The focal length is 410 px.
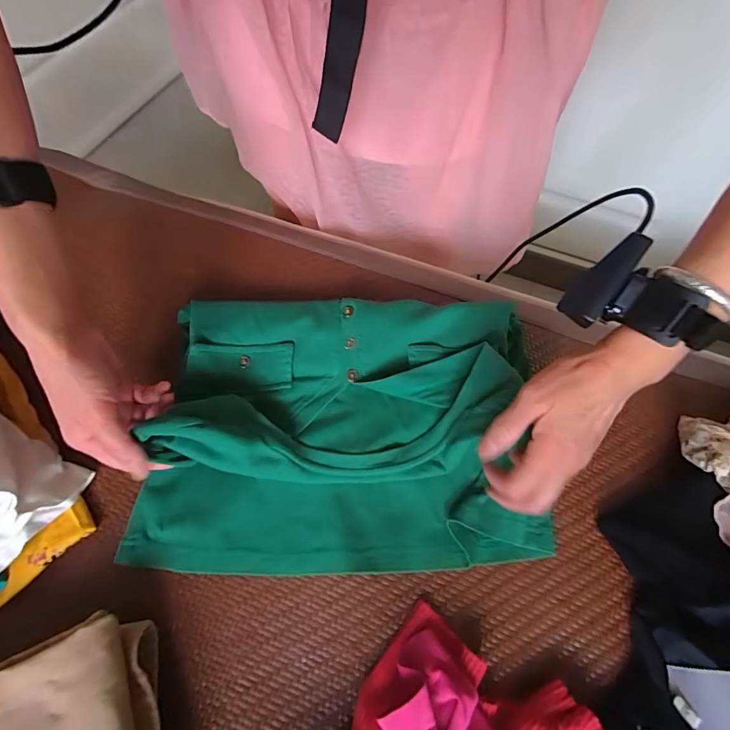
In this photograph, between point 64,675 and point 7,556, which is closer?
point 64,675

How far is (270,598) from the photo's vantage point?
333mm

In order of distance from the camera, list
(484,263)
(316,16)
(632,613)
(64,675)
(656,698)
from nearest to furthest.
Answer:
1. (64,675)
2. (656,698)
3. (632,613)
4. (316,16)
5. (484,263)

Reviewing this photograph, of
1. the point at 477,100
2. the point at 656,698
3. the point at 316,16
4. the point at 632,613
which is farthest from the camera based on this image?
the point at 477,100

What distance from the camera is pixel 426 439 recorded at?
373mm

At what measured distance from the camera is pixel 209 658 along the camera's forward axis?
1.024 ft

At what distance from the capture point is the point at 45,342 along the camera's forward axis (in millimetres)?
281

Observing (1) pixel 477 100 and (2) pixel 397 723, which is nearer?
(2) pixel 397 723

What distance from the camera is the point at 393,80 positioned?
0.416 m

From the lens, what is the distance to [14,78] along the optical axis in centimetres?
27.7

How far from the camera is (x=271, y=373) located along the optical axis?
1.290 feet

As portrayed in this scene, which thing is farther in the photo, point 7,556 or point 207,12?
point 207,12

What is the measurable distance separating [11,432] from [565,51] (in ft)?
1.913

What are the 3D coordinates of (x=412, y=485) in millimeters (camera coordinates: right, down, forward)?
(42, 109, 367)

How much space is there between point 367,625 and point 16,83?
46.0 centimetres

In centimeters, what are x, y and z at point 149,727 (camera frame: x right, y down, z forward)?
(-14.3, 23.9, 27.0)

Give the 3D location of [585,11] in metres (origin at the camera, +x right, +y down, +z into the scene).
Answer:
(0.201, -0.321, 0.378)

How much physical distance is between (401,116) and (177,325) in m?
0.328

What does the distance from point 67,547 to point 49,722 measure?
0.388 feet

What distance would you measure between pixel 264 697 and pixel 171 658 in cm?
7.7

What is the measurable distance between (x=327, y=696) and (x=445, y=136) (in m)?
0.555

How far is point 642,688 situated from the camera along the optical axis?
302 millimetres

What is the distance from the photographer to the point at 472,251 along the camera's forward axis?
0.629m
